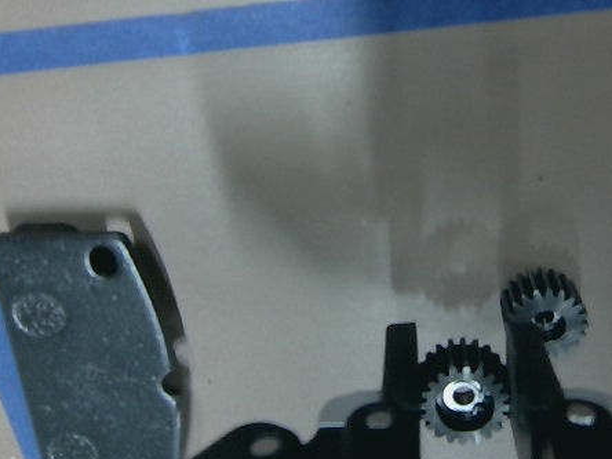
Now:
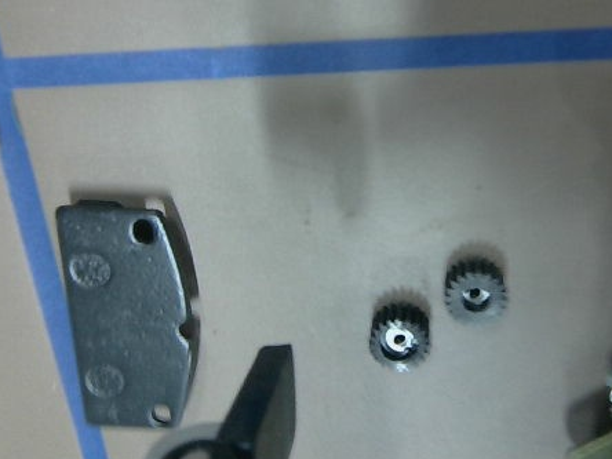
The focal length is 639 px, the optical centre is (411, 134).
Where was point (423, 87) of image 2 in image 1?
[461, 50]
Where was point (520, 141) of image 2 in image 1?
[592, 115]
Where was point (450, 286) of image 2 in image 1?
[512, 309]
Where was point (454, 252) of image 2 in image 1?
[511, 263]
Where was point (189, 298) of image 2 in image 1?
[172, 341]
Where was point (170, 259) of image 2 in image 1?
[141, 295]
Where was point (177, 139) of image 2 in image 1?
[140, 139]
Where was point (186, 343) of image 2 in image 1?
[173, 400]
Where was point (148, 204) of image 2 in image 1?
[109, 225]
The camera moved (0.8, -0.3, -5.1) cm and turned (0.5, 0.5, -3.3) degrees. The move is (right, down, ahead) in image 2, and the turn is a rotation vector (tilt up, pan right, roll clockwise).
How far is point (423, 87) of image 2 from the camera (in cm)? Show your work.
In image 1: (461, 50)
Lens distortion: small
Without the rotation = (461, 50) rotated by (-0.5, -0.5, 3.3) degrees = (460, 59)
Shift in x = 460 − 423 = 37 px
Pixels from centre = 460 − 411 = 49 px
Depth = (focal length × move right − pixels from centre × move ahead) / shift = (639 × 0.8 − 49 × (-5.1)) / 37 = (511.2 − (-249.9)) / 37 = 761.1 / 37 = 20.6 cm
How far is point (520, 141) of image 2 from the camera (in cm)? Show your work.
In image 1: (592, 115)
Lens distortion: small
Without the rotation = (592, 115) rotated by (-0.5, -0.5, 3.3) degrees = (587, 131)
Shift in x = 587 − 520 = 67 px
Pixels from centre = 587 − 411 = 176 px
Depth = (focal length × move right − pixels from centre × move ahead) / shift = (639 × 0.8 − 176 × (-5.1)) / 67 = (511.2 − (-897.6)) / 67 = 1408.8 / 67 = 21.0 cm
